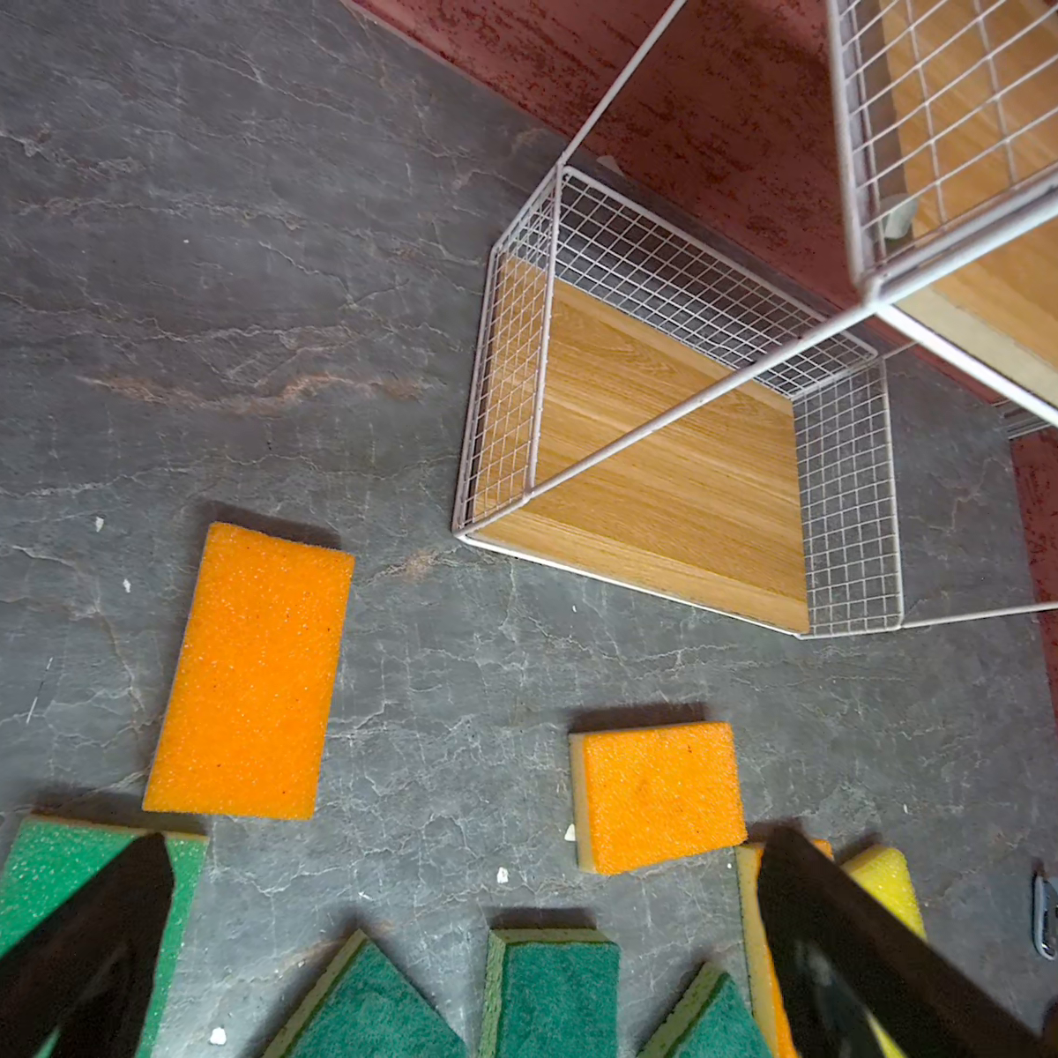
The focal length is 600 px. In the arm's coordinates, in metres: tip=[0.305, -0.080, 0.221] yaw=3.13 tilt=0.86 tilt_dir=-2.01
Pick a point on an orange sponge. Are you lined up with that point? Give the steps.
Orange sponge: at (238, 755)
Going straight down, the gripper lands at: (265, 775)
Gap right in the image ≈ -0.012 m
Gap up in the image ≈ 0.008 m
Image right, in the arm's axes = (cos(yaw), sin(yaw)) = (cos(3.13), sin(3.13)) = (-1.000, 0.012)
Image up, in the arm's axes = (-sin(yaw), cos(yaw)) = (-0.012, -1.000)
Move = gap right · image right + gap up · image up = -0.012 · (-1.000, 0.012) + 0.008 · (-0.012, -1.000) = (0.012, -0.008) m
Goal = tip + move = (0.305, -0.080) + (0.012, -0.008) = (0.317, -0.088) m
Length of the move = √(0.012² + (-0.008)²) = 0.014 m
Lined up (within 0.02 m)? 0.014 < 0.02, so yes
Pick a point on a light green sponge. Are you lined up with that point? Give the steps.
Light green sponge: at (62, 850)
Going straight down, the gripper lands at: (265, 775)
Gap right in the image ≈ -0.073 m
Gap up in the image ≈ -0.022 m
Image right, in the arm's axes = (cos(yaw), sin(yaw)) = (cos(3.13), sin(3.13)) = (-1.000, 0.012)
Image up, in the arm's axes = (-sin(yaw), cos(yaw)) = (-0.012, -1.000)
Move = gap right · image right + gap up · image up = -0.073 · (-1.000, 0.012) + (-0.022) · (-0.012, -1.000) = (0.073, 0.021) m
Goal = tip + move = (0.305, -0.080) + (0.073, 0.021) = (0.378, -0.059) m
Length of the move = √(0.073² + 0.021²) = 0.076 m
Lined up (within 0.02 m)? 0.076 ≥ 0.02, so no
